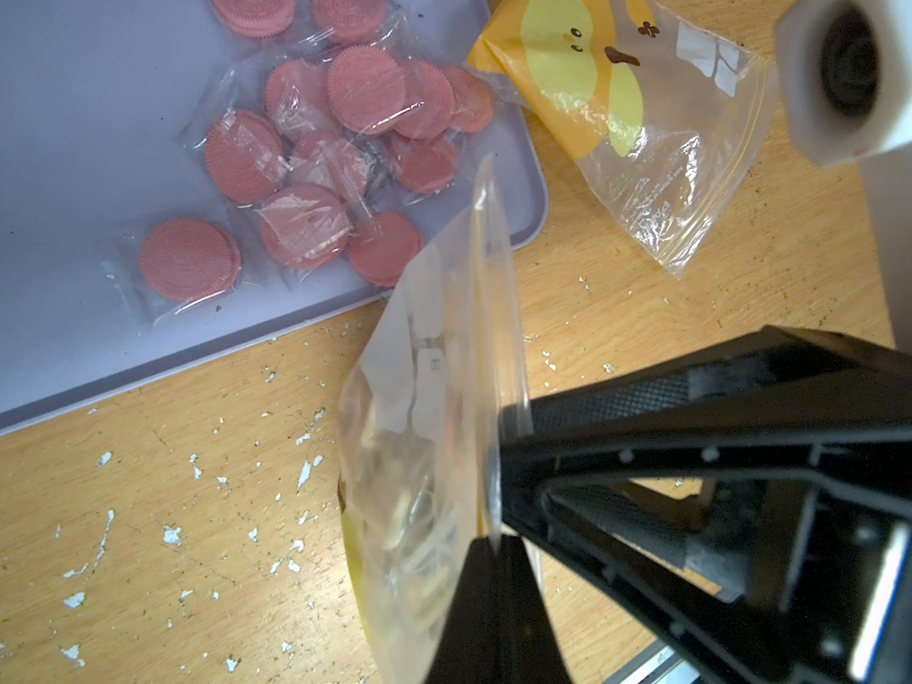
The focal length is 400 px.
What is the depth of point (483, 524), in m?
0.10
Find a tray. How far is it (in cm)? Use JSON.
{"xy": [57, 66], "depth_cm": 20.9}
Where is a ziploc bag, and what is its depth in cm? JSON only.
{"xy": [651, 99], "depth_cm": 25.1}
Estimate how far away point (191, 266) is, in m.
0.22
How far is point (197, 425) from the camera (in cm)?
23.1
